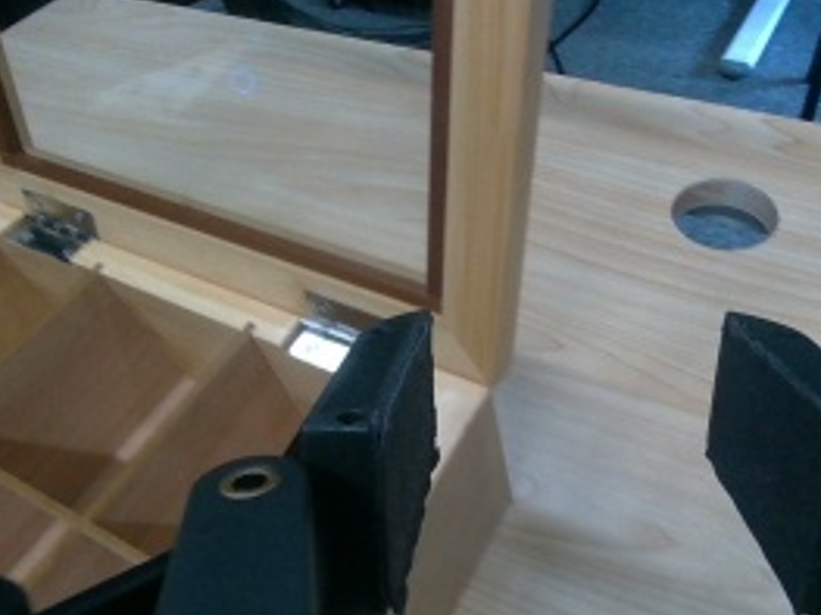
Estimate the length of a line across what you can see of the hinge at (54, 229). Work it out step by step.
Actual size ~ 1.8 cm
Endpoints: (46, 251), (64, 204)
Apparent size = sqrt((64 - 46)**2 + (251 - 204)**2) = 50 px
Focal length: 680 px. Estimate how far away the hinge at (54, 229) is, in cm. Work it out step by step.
Distance from the camera = focal length * actual size / apparent size = 680 * 1.8 / 50 = 24.5 cm
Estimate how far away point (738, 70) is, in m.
1.39
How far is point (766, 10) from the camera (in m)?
1.47
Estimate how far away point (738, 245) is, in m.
0.34
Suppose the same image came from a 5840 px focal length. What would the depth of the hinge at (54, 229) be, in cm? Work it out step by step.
Distance from the camera = focal length * actual size / apparent size = 5840 * 1.8 / 50 = 210.2 cm
